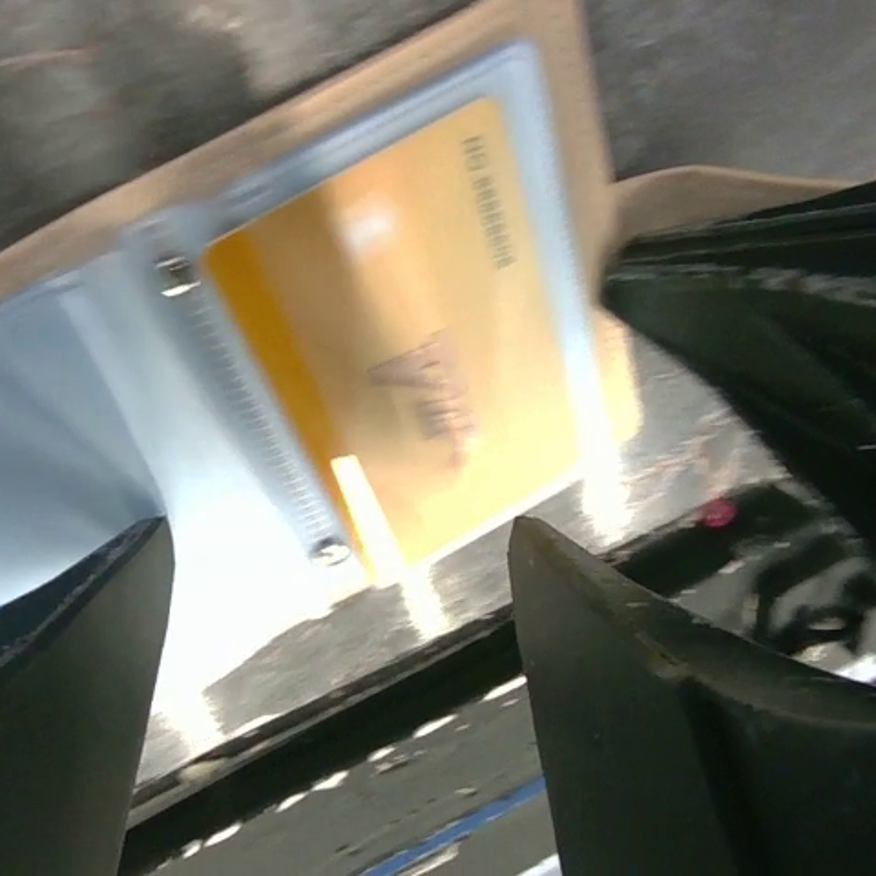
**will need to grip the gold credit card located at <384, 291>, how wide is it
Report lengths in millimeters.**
57 millimeters

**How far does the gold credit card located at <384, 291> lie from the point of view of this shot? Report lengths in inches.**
5.7 inches

